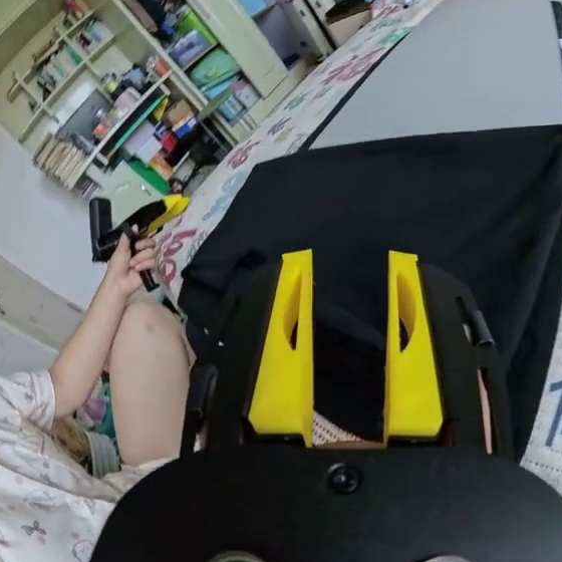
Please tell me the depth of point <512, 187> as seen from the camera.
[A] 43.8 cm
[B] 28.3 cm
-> [B] 28.3 cm
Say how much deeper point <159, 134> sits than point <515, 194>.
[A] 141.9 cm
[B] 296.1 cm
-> [B] 296.1 cm
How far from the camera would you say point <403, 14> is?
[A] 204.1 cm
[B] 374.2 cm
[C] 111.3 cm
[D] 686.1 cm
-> [C] 111.3 cm
